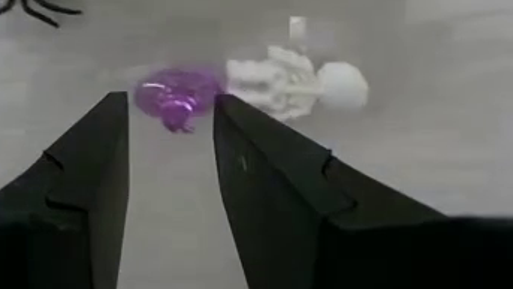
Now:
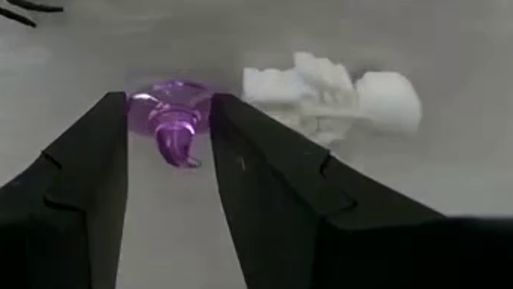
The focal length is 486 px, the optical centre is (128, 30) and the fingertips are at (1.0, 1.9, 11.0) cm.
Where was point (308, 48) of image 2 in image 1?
[278, 42]
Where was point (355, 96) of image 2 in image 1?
[316, 78]
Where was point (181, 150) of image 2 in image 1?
[179, 121]
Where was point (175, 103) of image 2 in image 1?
[175, 87]
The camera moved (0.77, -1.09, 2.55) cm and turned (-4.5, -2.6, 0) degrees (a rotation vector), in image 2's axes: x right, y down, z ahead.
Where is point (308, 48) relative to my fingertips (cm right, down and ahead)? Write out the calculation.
Same point in image 1: (278, 42)
Lens distortion: small
Corrected for the turn = (278, 42) rotated by (4.5, 2.6, 0) degrees = (303, 4)
Disparity in y = 4 − 48 = -44 px
Pixels from centre = 4 − 30 = -26 px
Depth = (focal length × move down − pixels from centre × move ahead) ÷ disparity = (486 × (-1.09) − (-26) × 2.55) ÷ (-44) = (-529.74 − (-66.3)) ÷ (-44) = -463.44 ÷ (-44) = 10.5 cm
Right of the camera = (x − centre x) × depth ÷ focal length = (308 − 128) × 10.5 ÷ 486 = 3.9 cm
Down from the camera = (y − centre y) × depth ÷ focal length = (48 − 30) × 10.5 ÷ 486 = 0.4 cm
From the fingertips = (right, down, depth) − fingertips = (3.9, 0.4, 10.5) − (1.0, 1.9, 11.0) = (2.9, -1.5, -0.5) cm
Between the fingers? maybe
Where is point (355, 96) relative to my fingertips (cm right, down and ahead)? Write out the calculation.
Same point in image 1: (316, 78)
Lens distortion: small
Corrected for the turn = (316, 78) rotated by (4.5, 2.6, 0) degrees = (341, 40)
Disparity in y = 40 − 96 = -56 px
Pixels from centre = 40 − 30 = 10 px
Depth = (focal length × move down − pixels from centre × move ahead) ÷ disparity = (486 × (-1.09) − 10 × 2.55) ÷ (-56) = (-529.74 − 25.5) ÷ (-56) = -555.24 ÷ (-56) = 9.9 cm
Right of the camera = (x − centre x) × depth ÷ focal length = (355 − 128) × 9.9 ÷ 486 = 4.6 cm
Down from the camera = (y − centre y) × depth ÷ focal length = (96 − 30) × 9.9 ÷ 486 = 1.3 cm
From the fingertips = (right, down, depth) − fingertips = (4.6, 1.3, 9.9) − (1.0, 1.9, 11.0) = (3.6, -0.6, -1.1) cm
Between the fingers? maybe
